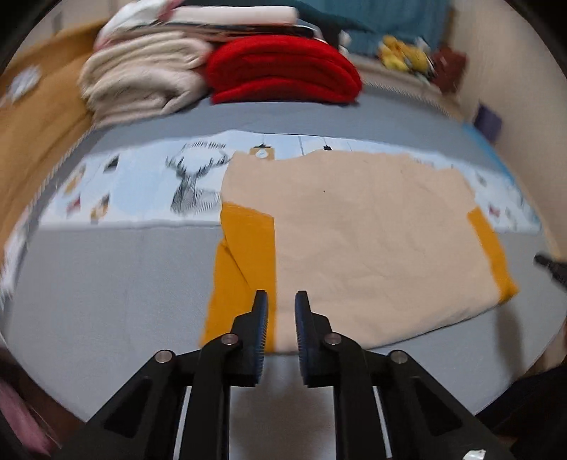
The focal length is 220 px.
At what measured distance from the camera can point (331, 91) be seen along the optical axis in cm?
65.5

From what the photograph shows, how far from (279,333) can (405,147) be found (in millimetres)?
648

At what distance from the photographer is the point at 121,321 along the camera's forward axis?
0.245m

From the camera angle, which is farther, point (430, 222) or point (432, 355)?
point (430, 222)

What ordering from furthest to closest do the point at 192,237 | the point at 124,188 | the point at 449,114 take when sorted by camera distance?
1. the point at 449,114
2. the point at 124,188
3. the point at 192,237

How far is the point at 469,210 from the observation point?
1.257 ft

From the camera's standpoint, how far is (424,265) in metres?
0.283

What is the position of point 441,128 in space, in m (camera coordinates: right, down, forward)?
(0.774, -0.547, 0.750)

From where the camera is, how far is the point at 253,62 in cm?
53.1

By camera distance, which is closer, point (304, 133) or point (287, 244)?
point (287, 244)

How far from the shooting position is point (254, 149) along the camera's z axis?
48.4 centimetres

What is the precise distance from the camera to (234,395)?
0.210 meters

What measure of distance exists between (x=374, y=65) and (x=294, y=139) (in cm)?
100.4

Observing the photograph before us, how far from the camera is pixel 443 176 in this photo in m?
0.423

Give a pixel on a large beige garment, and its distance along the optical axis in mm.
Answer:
[369,234], 311 mm

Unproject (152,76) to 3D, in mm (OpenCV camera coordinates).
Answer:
(-447, -559, 485)

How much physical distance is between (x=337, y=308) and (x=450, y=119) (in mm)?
1441

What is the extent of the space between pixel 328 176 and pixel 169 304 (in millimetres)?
337
